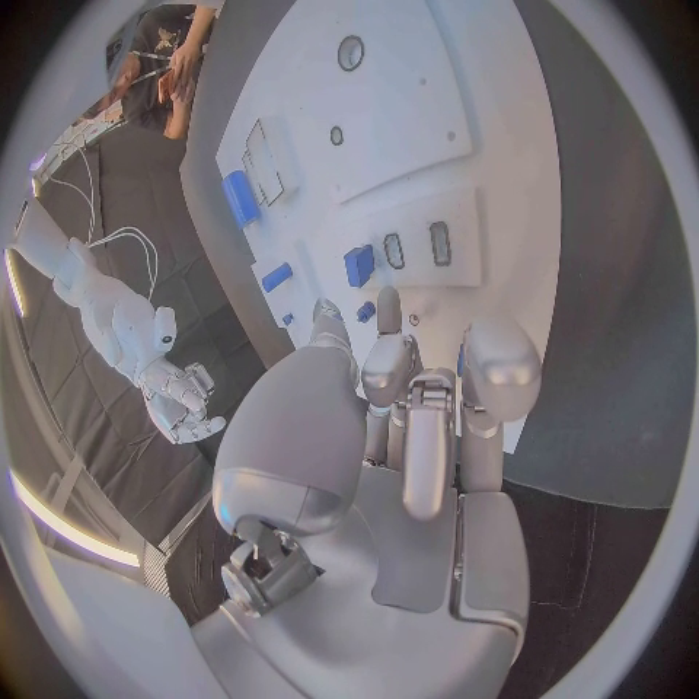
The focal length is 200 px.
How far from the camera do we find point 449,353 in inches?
6.67

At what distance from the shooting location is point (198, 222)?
42.1 cm

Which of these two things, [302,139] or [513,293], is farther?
[302,139]

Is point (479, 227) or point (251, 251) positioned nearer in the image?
point (479, 227)

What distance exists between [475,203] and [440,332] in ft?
0.306

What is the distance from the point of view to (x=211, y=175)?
27.1cm

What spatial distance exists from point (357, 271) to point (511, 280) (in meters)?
0.109

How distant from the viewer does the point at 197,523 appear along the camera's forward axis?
0.776 meters

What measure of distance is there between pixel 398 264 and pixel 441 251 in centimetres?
3.7

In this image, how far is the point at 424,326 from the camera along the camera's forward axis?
0.173 metres

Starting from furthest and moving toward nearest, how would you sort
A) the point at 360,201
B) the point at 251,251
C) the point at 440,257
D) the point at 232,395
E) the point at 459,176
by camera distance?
the point at 232,395 > the point at 251,251 > the point at 360,201 > the point at 440,257 > the point at 459,176

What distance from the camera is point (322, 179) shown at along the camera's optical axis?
150 mm

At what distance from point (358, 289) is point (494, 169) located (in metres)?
0.146

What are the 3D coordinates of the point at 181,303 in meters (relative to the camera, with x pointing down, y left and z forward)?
(-0.179, 0.806, 0.725)

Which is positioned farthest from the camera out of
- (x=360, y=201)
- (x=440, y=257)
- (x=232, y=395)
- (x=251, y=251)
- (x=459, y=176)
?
(x=232, y=395)

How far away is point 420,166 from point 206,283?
1.059m

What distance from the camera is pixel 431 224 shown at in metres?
0.114

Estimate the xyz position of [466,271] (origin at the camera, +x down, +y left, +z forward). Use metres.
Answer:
(-0.042, -0.075, 0.115)

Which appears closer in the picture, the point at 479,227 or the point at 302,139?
the point at 479,227

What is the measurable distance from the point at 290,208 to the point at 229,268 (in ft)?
1.106

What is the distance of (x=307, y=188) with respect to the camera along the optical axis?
6.48 inches

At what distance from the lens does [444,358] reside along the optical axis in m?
0.175

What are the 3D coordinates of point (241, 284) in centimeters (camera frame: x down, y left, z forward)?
(-12.9, 27.0, 43.0)
